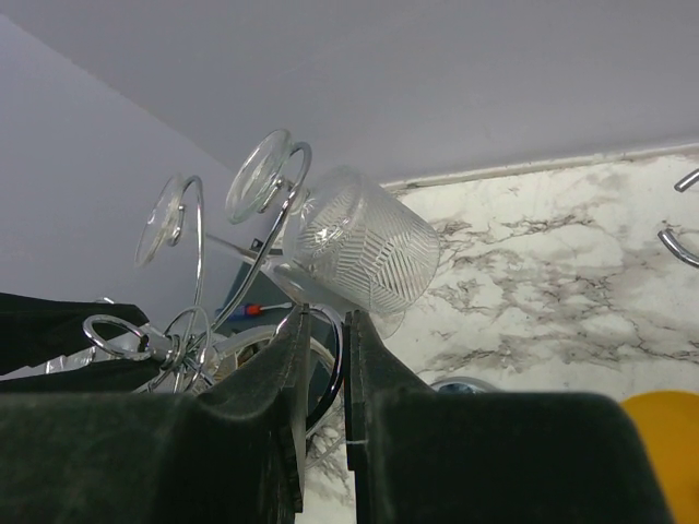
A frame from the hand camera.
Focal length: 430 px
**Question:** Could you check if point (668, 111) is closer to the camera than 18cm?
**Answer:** nope

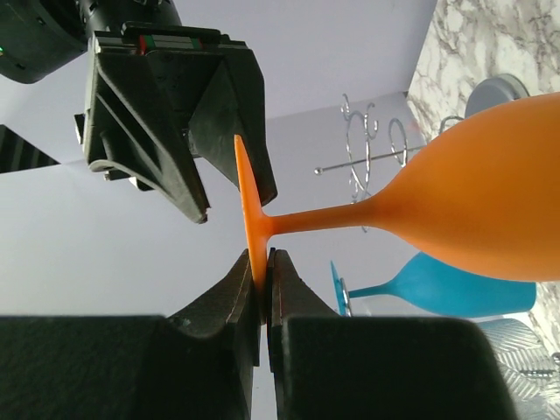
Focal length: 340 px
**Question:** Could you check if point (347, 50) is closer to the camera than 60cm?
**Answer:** nope

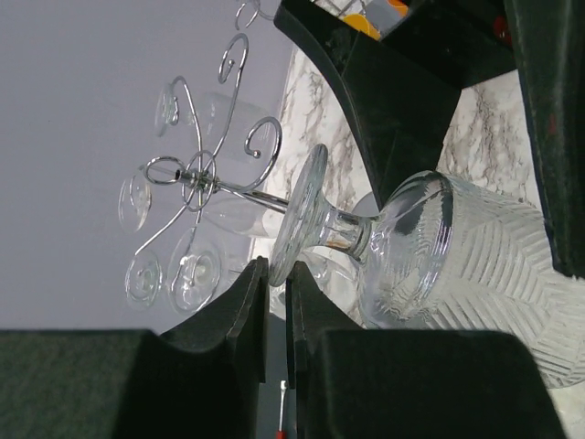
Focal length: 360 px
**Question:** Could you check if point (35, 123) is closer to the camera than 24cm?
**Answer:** nope

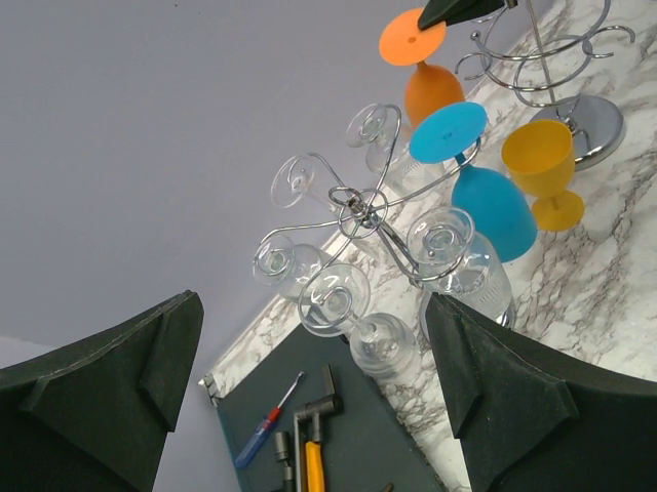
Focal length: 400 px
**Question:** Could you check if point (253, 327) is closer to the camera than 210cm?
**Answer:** yep

